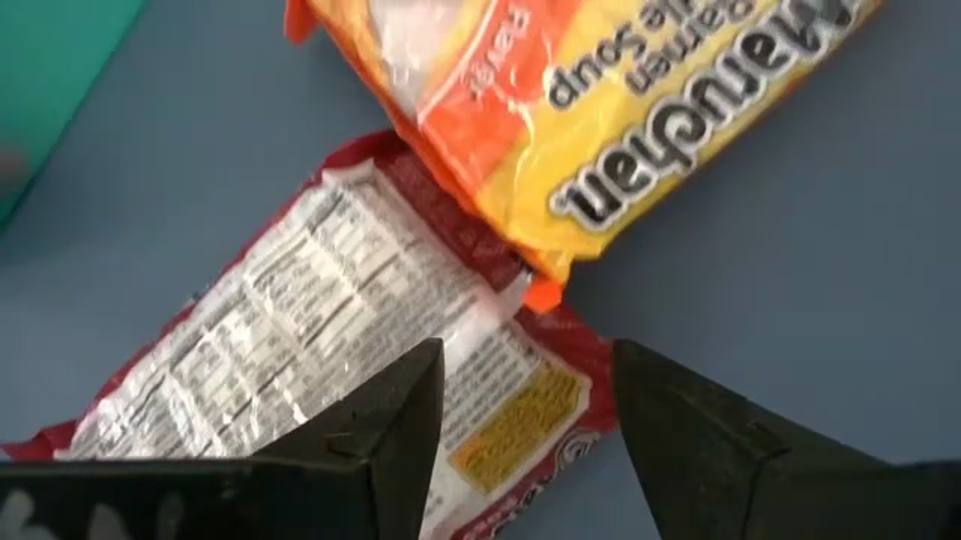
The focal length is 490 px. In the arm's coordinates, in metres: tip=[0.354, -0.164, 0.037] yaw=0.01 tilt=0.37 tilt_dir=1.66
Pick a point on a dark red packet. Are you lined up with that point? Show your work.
Dark red packet: pixel (301, 330)
Going straight down, the gripper lands at: (527, 353)
Gap right in the image ~ -0.057 m
Gap up in the image ~ 0.006 m
Image right, in the arm's axes = (cos(yaw), sin(yaw)) = (cos(0.01), sin(0.01)) = (1.000, 0.010)
Image up, in the arm's axes = (-sin(yaw), cos(yaw)) = (-0.010, 1.000)
Move = gap right * image right + gap up * image up = -0.057 * (1.000, 0.010) + 0.006 * (-0.010, 1.000) = (-0.057, 0.005) m
New position = tip + move = (0.354, -0.164) + (-0.057, 0.005) = (0.297, -0.159) m
Length of the move = sqrt((-0.057)**2 + 0.005**2) = 0.057 m
Lined up (within 0.02 m)? 0.057 >= 0.02, so no
